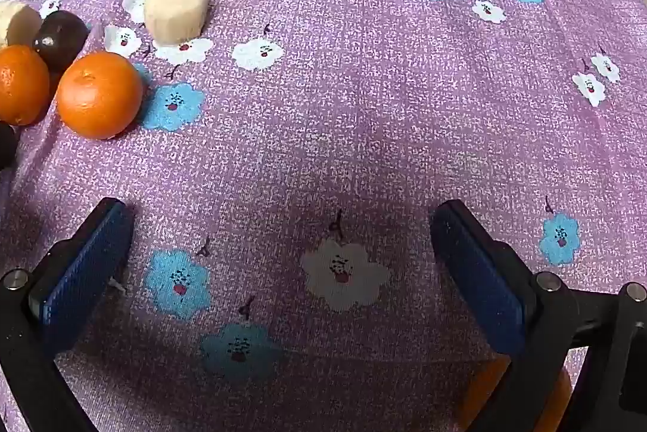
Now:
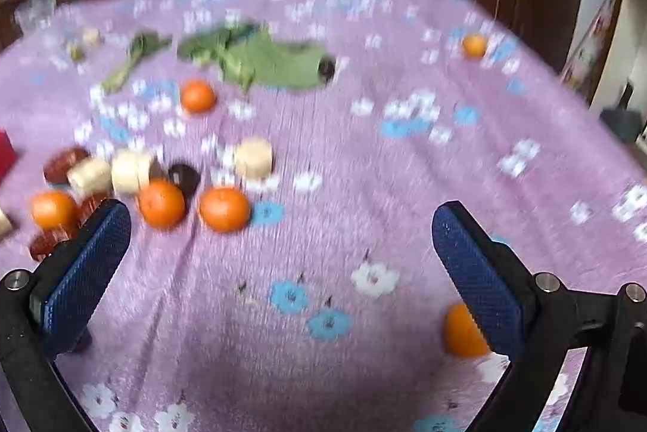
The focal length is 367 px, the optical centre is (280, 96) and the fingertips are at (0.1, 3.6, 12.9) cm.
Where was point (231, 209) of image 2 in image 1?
[101, 98]
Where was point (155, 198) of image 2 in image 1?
[0, 74]
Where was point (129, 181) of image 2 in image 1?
out of view
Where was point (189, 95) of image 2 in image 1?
out of view
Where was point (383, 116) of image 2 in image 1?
out of view
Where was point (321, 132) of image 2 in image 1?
out of view
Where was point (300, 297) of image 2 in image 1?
[196, 287]
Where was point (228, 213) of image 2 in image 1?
[94, 105]
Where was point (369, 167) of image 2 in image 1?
[370, 39]
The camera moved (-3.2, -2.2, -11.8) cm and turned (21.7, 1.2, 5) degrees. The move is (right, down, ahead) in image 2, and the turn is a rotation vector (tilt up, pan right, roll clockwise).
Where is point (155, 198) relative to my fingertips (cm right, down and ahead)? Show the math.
In image 1: (0, 74)
Lens distortion: too large to triangulate
Estimated depth ≈ 22.4 cm
Right of the camera ≈ -8.2 cm
Down from the camera ≈ 6.6 cm
From the fingertips = (right, down, depth) − fingertips = (-8.2, 6.6, 22.4) − (0.1, 3.6, 12.9) = (-8.3, 3.0, 9.5) cm
If I closed now, would that point be between the fingertips? no
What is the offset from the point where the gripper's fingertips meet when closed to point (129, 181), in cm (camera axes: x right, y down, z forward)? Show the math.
In image 1: out of view, so can't triangulate
Estimated depth ≈ 24.3 cm
Right of the camera ≈ -10.8 cm
Down from the camera ≈ 6.1 cm
From the fingertips = (right, down, depth) − fingertips = (-10.8, 6.1, 24.3) − (0.1, 3.6, 12.9) = (-10.9, 2.5, 11.4) cm
If I closed now, would that point be between the fingertips? no
